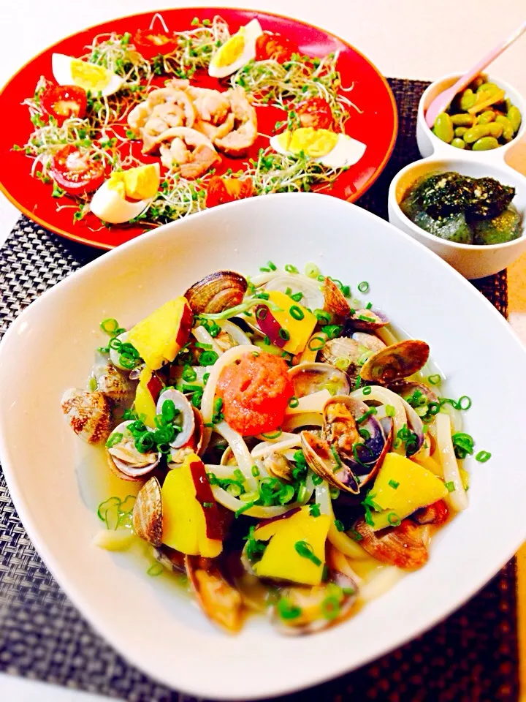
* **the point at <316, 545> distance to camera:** 0.25 metres.
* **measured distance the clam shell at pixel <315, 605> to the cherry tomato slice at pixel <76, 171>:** 0.26 metres.
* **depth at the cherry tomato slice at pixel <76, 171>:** 0.39 metres.
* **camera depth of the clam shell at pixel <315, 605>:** 0.25 metres.
